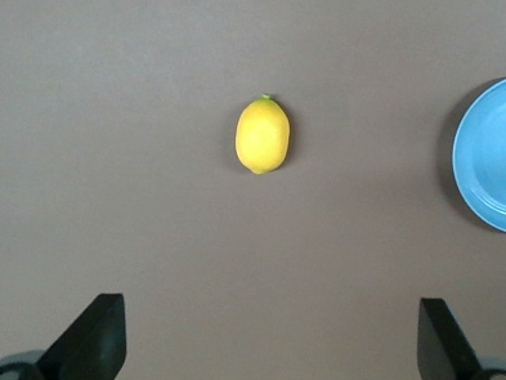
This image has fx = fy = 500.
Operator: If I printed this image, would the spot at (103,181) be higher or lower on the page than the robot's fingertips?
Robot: In the image, the spot at (103,181) appears higher than the robot's fingertips.
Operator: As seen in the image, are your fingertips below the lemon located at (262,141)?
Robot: Yes.
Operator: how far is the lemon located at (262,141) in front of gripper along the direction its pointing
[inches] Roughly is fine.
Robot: I'd say 16 in.
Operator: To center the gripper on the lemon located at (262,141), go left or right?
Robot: Left for the lemon located at (262,141).
